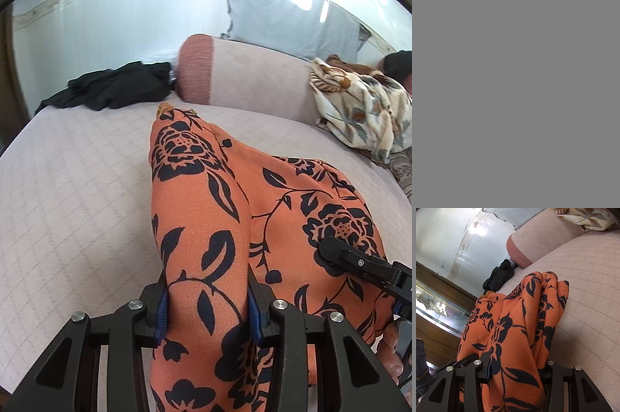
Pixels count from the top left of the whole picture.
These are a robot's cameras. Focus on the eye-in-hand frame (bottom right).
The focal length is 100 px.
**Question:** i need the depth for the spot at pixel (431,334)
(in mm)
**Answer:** about 696 millimetres

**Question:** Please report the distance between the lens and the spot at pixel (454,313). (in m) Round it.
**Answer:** about 0.99 metres

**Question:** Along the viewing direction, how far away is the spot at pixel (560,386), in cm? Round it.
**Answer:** about 5 centimetres

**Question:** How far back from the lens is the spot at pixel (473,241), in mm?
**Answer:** about 697 millimetres

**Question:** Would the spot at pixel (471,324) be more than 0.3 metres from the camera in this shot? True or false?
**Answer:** false

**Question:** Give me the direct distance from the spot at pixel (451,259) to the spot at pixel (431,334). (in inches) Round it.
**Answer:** about 36 inches

